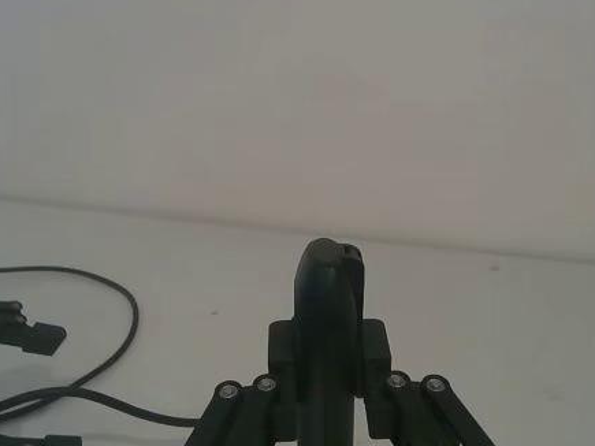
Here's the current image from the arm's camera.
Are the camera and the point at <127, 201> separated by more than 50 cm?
yes
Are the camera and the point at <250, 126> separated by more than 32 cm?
yes
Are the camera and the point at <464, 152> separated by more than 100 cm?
no
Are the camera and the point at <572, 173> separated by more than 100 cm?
no
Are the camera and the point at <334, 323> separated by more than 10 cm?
yes
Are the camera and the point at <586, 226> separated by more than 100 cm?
no
